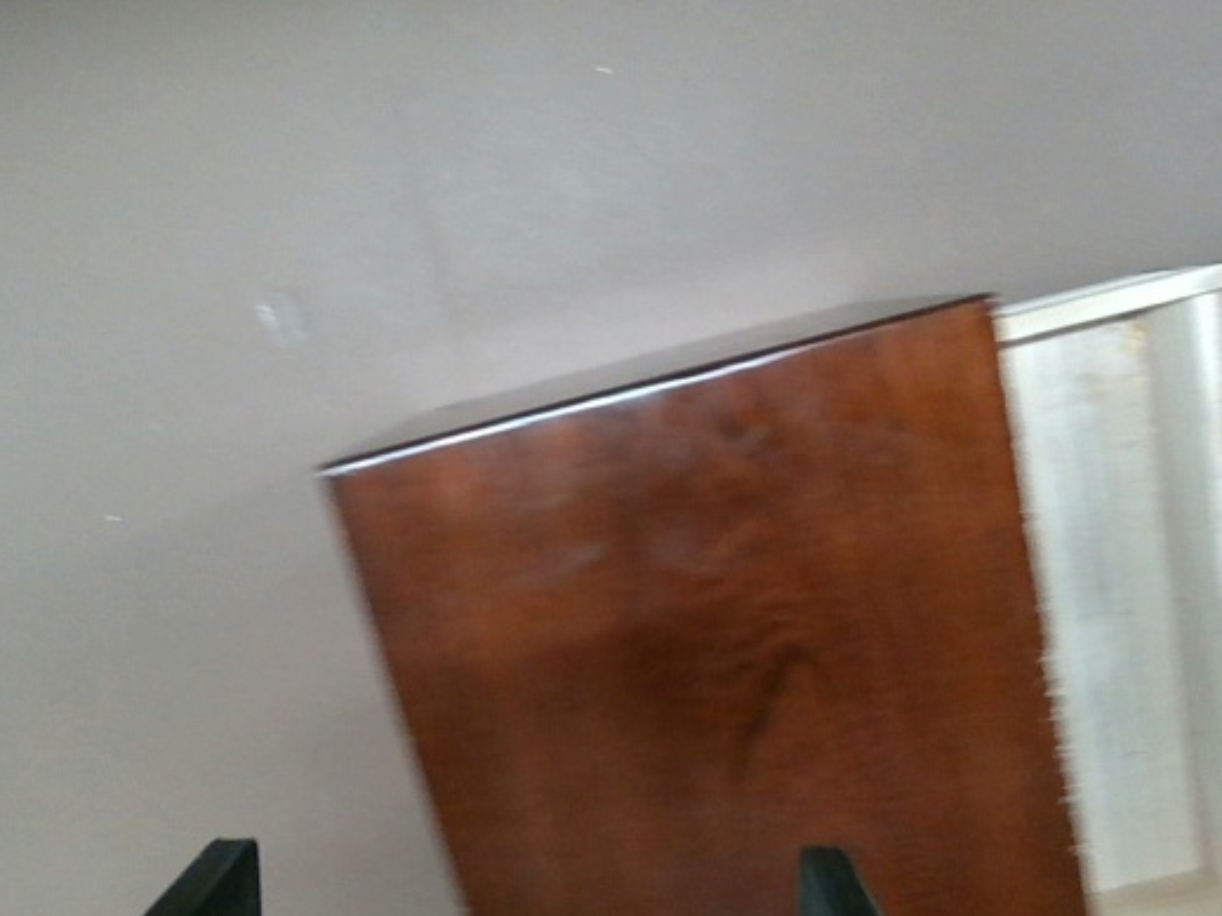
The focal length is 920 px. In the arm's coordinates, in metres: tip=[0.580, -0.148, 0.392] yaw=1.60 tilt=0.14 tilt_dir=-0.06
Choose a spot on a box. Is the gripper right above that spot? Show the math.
Box: pixel (721, 700)
Where the gripper would land: (567, 570)
Gap right in the picture ≈ 0.059 m
Gap up in the picture ≈ -0.054 m
Picture right, in the arm's axes = (cos(yaw), sin(yaw)) = (cos(1.60), sin(1.60)) = (-0.029, 1.000)
Picture up, in the arm's axes = (-sin(yaw), cos(yaw)) = (-1.000, -0.029)
Move = gap right · picture right + gap up · picture up = 0.059 · (-0.029, 1.000) + (-0.054) · (-1.000, -0.029) = (0.052, 0.061) m
Target = tip + move = (0.580, -0.148) + (0.052, 0.061) = (0.632, -0.087) m
Distance to move = √(0.052² + 0.061²) = 0.080 m
Lined up (within 0.02 m)? 0.080 ≥ 0.02, so no
